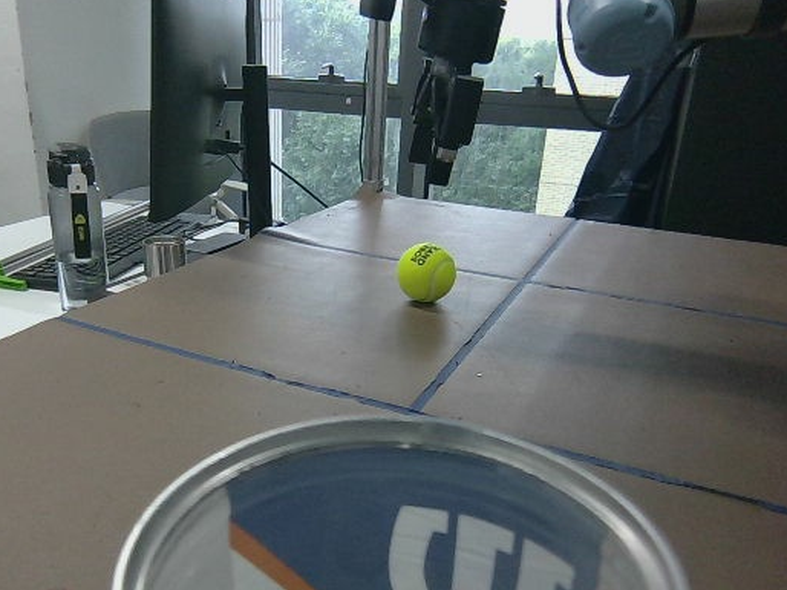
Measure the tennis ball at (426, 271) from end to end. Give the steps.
True size ≈ 6.6 cm
Edge pixels: (401, 288), (451, 255)
Size in pixels = √((451 − 401)² + (288 − 255)²) = 60 px
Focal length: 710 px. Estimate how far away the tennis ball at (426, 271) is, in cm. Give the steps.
Depth = focal length × true size ÷ size in pixels = 710 × 6.6 ÷ 60 = 78.1 cm
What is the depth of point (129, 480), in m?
0.481
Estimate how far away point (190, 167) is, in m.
1.076
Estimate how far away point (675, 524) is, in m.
0.451
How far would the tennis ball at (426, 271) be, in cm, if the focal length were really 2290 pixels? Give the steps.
Depth = focal length × true size ÷ size in pixels = 2290 × 6.6 ÷ 60 = 251.9 cm
